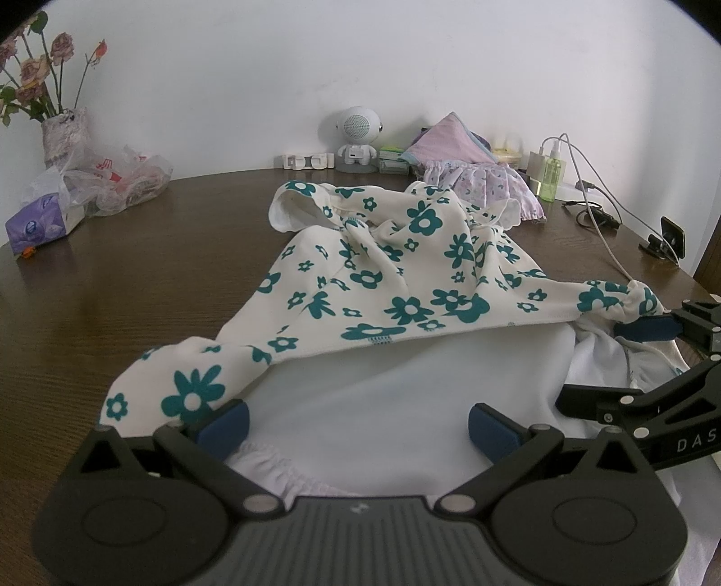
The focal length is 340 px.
From where the picture was taken, point (478, 138) is about 22 in away.
Going straight from point (478, 138) to point (367, 220) covers 17 in.
The camera sees point (246, 49) at a depth of 18 in.
